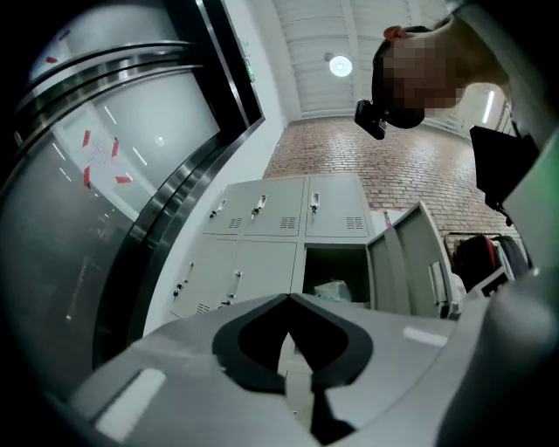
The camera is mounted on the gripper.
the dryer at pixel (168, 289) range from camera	Can't see any dryer.
